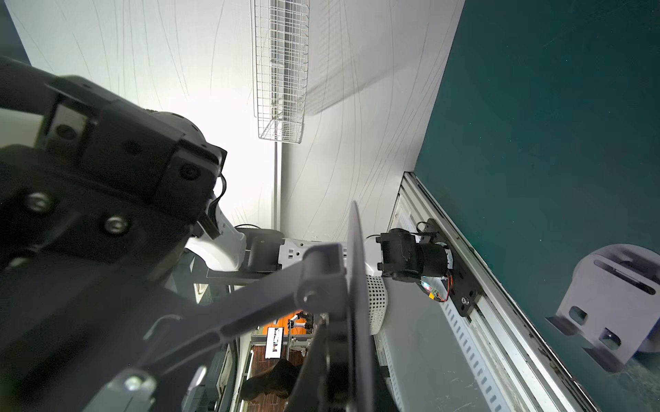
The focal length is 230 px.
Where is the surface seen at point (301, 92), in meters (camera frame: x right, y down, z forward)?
(-0.087, -0.242, 0.557)

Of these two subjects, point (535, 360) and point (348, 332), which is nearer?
point (348, 332)

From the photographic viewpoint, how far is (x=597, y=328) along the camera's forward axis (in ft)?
0.720

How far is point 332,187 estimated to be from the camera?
2.327ft

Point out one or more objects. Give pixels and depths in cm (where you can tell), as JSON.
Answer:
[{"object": "plate", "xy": [605, 297], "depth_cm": 21.4}, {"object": "round base disc", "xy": [356, 278]}]

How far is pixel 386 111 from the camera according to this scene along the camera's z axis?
0.604 meters

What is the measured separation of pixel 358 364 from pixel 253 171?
0.646 m

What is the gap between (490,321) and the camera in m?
0.360

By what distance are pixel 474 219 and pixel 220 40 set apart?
612 mm

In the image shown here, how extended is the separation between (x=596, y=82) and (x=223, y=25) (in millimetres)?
609

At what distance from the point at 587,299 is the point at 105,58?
87.9 cm

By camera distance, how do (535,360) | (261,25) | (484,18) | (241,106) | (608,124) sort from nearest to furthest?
(608,124) < (535,360) < (484,18) < (261,25) < (241,106)

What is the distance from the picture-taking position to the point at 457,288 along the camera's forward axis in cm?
42.8

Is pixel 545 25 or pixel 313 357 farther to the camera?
pixel 545 25

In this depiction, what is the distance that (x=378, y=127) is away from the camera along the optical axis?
0.624 m

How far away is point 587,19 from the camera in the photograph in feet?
0.856

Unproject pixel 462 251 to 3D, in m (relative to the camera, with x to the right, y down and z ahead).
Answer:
(0.228, 0.086, 0.426)

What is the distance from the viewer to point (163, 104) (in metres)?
0.549
